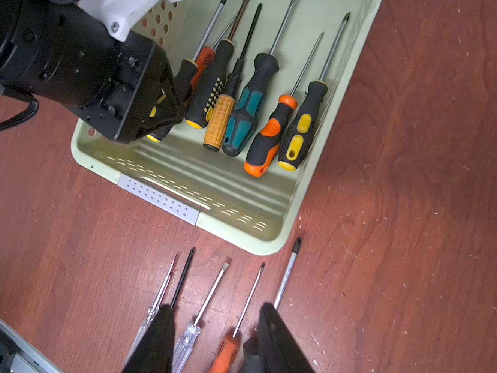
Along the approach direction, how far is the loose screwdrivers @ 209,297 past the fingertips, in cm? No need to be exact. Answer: 12 cm.
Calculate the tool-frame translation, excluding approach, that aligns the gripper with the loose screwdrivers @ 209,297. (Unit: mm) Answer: Left: 14 mm / down: 134 mm.
